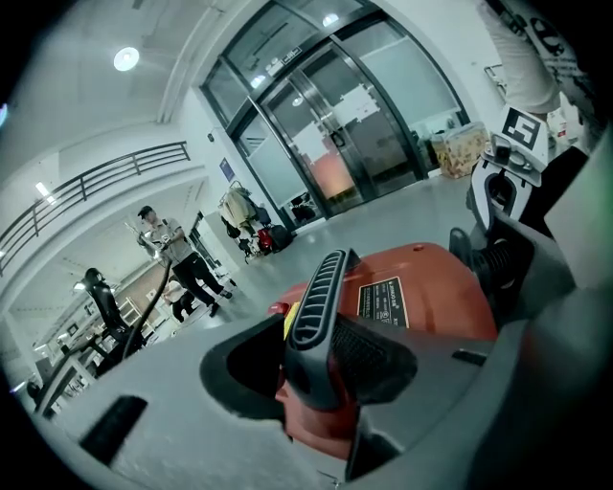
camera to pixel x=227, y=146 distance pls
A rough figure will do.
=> Maybe 2.37 meters.
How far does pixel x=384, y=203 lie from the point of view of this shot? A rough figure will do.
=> Looks like 1.74 meters.
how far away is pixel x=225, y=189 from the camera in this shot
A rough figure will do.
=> It's about 2.93 meters away.
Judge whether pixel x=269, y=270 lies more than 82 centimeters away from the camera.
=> yes
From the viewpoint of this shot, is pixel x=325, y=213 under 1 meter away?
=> no
